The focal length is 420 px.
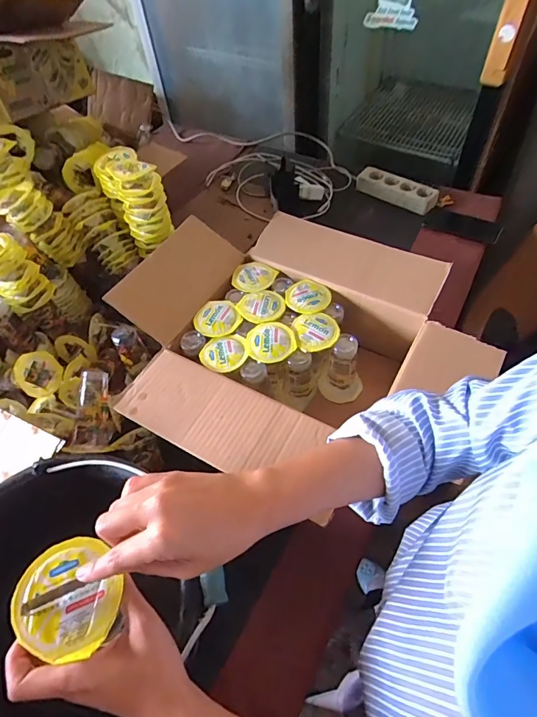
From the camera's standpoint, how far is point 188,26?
121.5 centimetres

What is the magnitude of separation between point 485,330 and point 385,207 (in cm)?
42.8

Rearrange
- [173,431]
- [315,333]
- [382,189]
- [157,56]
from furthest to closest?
[157,56] > [382,189] > [315,333] > [173,431]

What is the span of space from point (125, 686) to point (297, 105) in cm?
131.4

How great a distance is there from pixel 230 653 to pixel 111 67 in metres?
2.426

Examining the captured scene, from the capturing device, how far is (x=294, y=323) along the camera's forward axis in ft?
2.199

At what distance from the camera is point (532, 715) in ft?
0.534

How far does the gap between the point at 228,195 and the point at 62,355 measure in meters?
0.587

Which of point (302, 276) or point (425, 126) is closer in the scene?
point (302, 276)

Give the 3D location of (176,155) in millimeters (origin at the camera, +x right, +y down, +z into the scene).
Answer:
(-211, -467, 965)

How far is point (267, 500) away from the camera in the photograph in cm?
30.1

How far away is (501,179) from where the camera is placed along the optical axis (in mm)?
1390

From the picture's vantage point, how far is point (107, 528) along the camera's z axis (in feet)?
0.907

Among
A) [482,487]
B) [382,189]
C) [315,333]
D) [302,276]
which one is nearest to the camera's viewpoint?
[482,487]

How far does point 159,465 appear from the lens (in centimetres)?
63.4

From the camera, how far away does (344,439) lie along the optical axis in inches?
13.91

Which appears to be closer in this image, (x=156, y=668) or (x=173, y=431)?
(x=156, y=668)

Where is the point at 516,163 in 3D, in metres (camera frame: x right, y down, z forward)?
(0.797, -0.625, 1.346)

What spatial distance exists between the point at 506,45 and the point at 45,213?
3.295 feet

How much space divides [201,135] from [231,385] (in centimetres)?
95.9

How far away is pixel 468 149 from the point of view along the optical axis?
119.3 centimetres

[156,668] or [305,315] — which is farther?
[305,315]

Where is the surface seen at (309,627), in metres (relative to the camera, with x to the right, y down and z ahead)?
(0.057, 0.375, 0.585)
